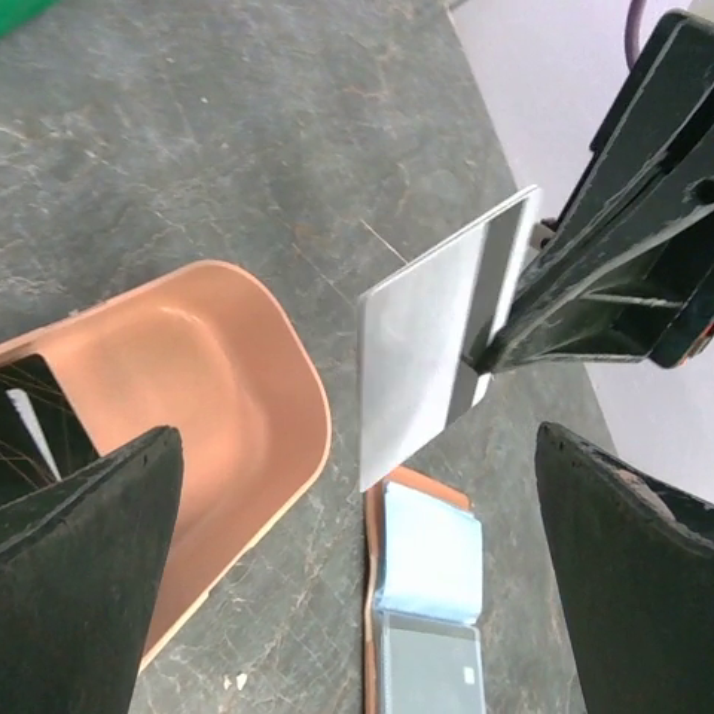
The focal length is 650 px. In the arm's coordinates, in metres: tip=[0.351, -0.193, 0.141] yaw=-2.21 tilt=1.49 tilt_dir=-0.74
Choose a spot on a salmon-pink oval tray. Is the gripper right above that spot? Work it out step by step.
Salmon-pink oval tray: pixel (185, 357)
Where the gripper would land: (66, 547)
Offset right in the image: about 0.029 m
Offset up in the image: about 0.088 m
Image right, in the arm's axes = (cos(yaw), sin(yaw)) = (cos(-2.21), sin(-2.21)) = (-0.597, -0.803)
Image up, in the arm's axes = (-sin(yaw), cos(yaw)) = (0.803, -0.597)
Move = offset right * image right + offset up * image up = 0.029 * (-0.597, -0.803) + 0.088 * (0.803, -0.597) = (0.053, -0.076) m
Goal = tip + move = (0.351, -0.193) + (0.053, -0.076) = (0.404, -0.269) m
Length of the move = sqrt(0.053^2 + (-0.076)^2) = 0.093 m
Lined up (within 0.02 m)? 0.093 >= 0.02, so no
